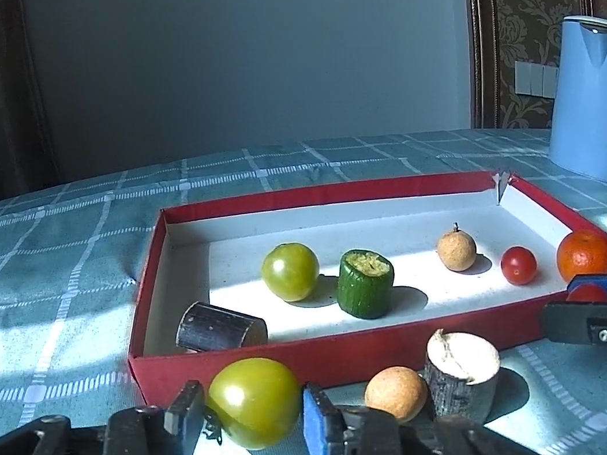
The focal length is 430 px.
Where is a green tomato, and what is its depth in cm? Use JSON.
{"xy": [254, 397], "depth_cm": 13.9}
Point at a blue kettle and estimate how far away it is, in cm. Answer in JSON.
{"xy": [597, 103], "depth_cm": 40.1}
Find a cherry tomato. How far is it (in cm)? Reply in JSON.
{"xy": [520, 264], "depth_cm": 24.2}
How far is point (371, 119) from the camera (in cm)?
107.4
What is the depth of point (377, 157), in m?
0.53
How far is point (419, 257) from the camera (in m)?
0.29
